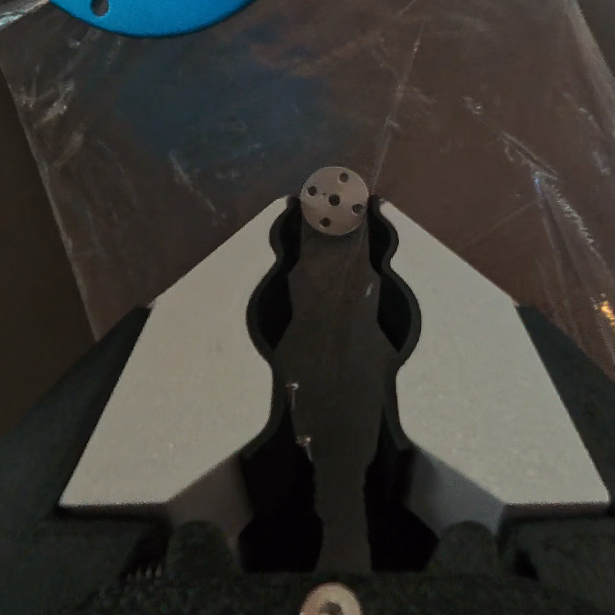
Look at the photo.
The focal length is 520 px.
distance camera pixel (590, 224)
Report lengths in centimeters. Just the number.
14.9
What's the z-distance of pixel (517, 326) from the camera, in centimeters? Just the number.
8.9
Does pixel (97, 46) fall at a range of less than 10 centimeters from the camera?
no
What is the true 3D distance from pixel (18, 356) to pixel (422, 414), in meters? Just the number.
0.131
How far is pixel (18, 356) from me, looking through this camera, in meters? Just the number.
0.160
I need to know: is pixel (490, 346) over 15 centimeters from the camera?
no
